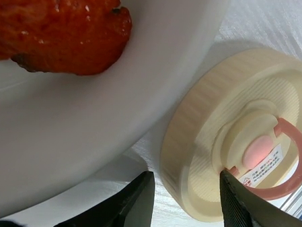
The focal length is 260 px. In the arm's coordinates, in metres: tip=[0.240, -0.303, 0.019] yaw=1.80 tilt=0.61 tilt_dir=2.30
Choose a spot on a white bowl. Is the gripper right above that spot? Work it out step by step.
White bowl: at (64, 149)
Going straight down, the gripper lands at: (184, 177)
Offset right in the picture ≈ -0.056 m
Offset up in the picture ≈ 0.061 m
Picture right, in the arm's axes = (cos(yaw), sin(yaw)) = (cos(1.80), sin(1.80)) = (-0.227, 0.974)
Picture up, in the arm's axes = (-sin(yaw), cos(yaw)) = (-0.974, -0.227)
Move = offset right × picture right + offset up × picture up = -0.056 × (-0.227, 0.974) + 0.061 × (-0.974, -0.227) = (-0.047, -0.068) m
Target = tip + move = (0.240, -0.303) + (-0.047, -0.068) = (0.193, -0.371) m
Length of the move = √((-0.047)² + (-0.068)²) = 0.083 m
Lined up (within 0.02 m)? 0.083 ≥ 0.02, so no
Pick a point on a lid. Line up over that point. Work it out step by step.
Lid: at (246, 129)
Going straight down, the gripper lands at: (184, 177)
Offset right in the picture ≈ 0.036 m
Offset up in the picture ≈ 0.025 m
Picture right, in the arm's axes = (cos(yaw), sin(yaw)) = (cos(1.80), sin(1.80)) = (-0.227, 0.974)
Picture up, in the arm's axes = (-sin(yaw), cos(yaw)) = (-0.974, -0.227)
Move = offset right × picture right + offset up × picture up = 0.036 × (-0.227, 0.974) + 0.025 × (-0.974, -0.227) = (-0.033, 0.029) m
Target = tip + move = (0.240, -0.303) + (-0.033, 0.029) = (0.207, -0.274) m
Length of the move = √((-0.033)² + 0.029²) = 0.044 m
Lined up before the move (within 0.02 m)? 0.044 ≥ 0.02, so no
